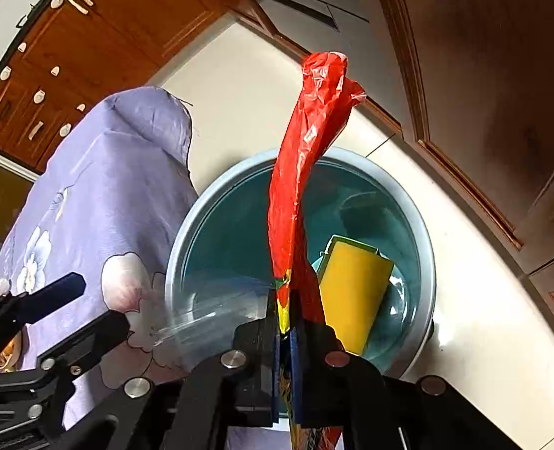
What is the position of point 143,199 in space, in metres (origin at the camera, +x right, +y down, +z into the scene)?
(-0.149, -0.028, 0.321)

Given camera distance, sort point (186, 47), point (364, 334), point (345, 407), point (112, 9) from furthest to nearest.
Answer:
point (186, 47), point (112, 9), point (364, 334), point (345, 407)

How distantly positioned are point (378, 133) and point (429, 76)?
395 mm

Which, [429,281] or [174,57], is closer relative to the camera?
[429,281]

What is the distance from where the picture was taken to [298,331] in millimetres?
92

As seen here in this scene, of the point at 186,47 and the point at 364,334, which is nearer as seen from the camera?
the point at 364,334

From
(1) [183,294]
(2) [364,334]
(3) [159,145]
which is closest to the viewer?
(1) [183,294]

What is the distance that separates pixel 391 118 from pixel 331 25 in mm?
229

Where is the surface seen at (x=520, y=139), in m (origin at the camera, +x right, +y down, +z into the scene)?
(0.249, -0.088, 0.234)

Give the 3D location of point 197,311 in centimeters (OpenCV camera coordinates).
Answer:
(-7.8, 8.4, 28.5)

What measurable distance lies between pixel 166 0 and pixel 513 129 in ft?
4.443

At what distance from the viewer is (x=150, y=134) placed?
0.455 meters

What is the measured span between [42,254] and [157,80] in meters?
1.209

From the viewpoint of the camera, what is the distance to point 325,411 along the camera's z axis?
0.064 meters

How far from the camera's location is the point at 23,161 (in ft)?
3.798

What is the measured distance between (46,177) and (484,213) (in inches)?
30.65

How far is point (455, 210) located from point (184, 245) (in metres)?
0.544

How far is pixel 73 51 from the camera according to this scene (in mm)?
951

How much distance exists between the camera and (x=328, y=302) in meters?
0.321

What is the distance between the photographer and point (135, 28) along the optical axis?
1033 mm

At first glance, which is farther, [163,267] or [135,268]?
[163,267]

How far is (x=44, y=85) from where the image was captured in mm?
978

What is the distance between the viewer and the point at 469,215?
21.63 inches
